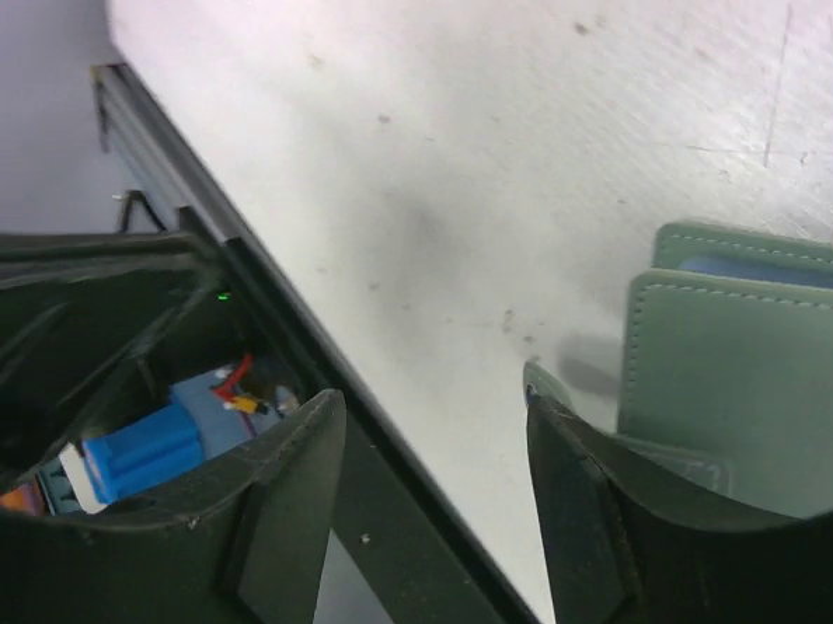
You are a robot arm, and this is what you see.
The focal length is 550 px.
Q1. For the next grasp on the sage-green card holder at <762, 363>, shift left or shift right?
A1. right

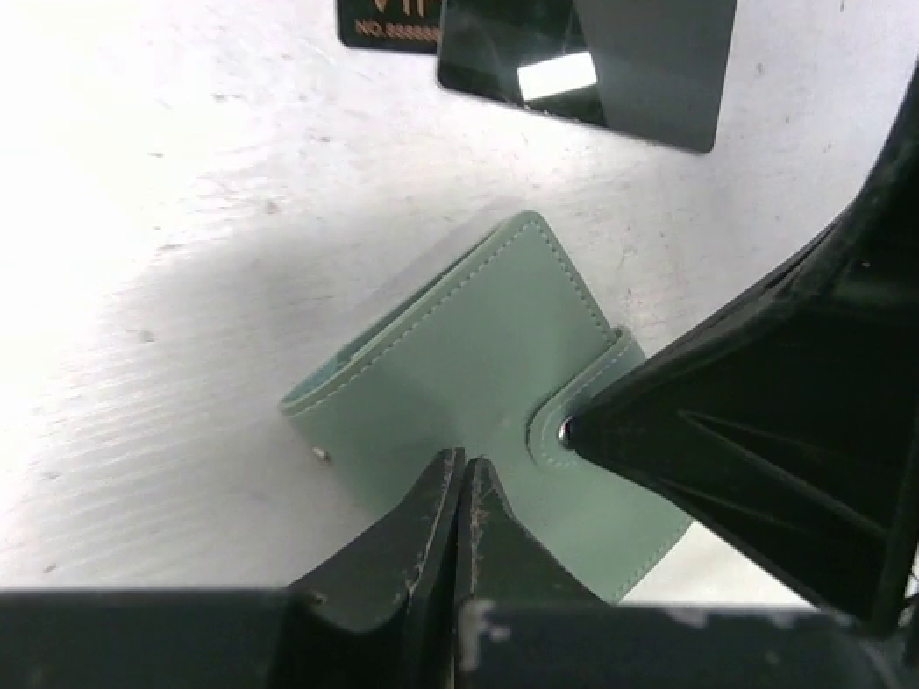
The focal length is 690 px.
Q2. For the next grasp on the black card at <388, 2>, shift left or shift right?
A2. left

